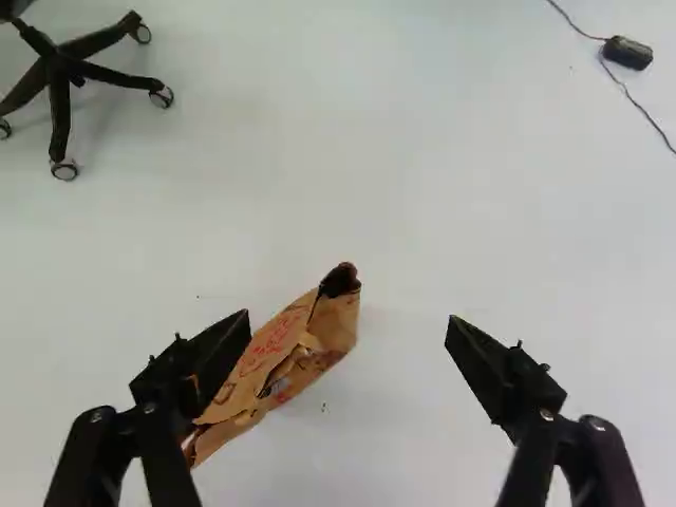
From the lens, the spot at pixel column 193, row 278 is about 75 centimeters away.
In the real scene, the brown paper bag @ column 306, row 349 and the spot at pixel column 336, row 71 are separated by 103 centimeters, point to point.
The segment joining the spot at pixel column 452, row 404 and the spot at pixel column 193, row 278 has a length of 81 centimeters.
